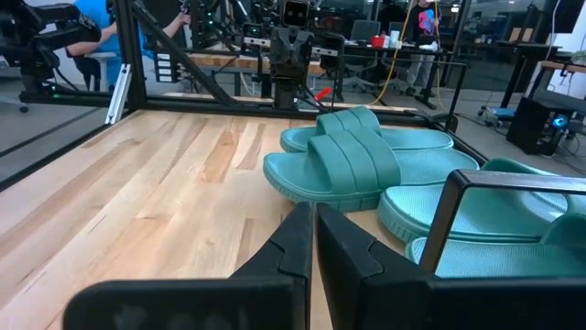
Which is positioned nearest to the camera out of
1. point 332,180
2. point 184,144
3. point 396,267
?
point 396,267

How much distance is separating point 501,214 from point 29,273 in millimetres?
455

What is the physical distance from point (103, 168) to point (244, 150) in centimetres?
22.7

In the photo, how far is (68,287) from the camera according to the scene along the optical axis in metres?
0.262

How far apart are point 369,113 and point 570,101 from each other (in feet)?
12.147

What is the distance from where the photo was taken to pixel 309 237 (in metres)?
0.077

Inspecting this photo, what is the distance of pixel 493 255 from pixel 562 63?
3.979 metres

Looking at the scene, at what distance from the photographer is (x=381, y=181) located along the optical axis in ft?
1.114

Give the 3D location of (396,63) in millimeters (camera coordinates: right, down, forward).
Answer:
(1577, -1476, 4457)

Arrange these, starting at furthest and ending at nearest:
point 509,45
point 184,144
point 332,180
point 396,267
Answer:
1. point 509,45
2. point 184,144
3. point 332,180
4. point 396,267

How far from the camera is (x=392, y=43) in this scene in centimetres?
419.0

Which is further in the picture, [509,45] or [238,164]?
[509,45]

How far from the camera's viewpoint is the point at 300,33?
52.9 cm

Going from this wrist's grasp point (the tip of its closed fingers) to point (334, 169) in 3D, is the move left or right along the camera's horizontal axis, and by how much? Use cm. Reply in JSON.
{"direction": "right", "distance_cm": 3.8}

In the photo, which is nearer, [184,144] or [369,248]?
[369,248]

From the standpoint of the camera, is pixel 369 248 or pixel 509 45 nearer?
pixel 369 248

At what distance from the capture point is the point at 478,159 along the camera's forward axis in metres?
0.540

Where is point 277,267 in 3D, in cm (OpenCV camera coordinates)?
(-0.3, 2.2, 6.2)

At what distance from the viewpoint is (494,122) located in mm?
3757

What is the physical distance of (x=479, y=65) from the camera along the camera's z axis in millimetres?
4252

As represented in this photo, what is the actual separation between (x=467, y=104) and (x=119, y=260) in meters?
5.093

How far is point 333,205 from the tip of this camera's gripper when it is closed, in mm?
234

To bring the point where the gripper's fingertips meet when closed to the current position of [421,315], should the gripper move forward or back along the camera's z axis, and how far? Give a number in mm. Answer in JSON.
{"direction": "back", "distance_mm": 73}

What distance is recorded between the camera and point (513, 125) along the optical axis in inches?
126.22

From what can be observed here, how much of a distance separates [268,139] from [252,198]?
21.7 centimetres

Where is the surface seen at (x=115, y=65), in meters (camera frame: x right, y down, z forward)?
(-1.146, -0.628, 1.924)

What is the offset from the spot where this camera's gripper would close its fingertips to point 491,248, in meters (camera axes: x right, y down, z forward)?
(0.157, 0.054, 0.139)
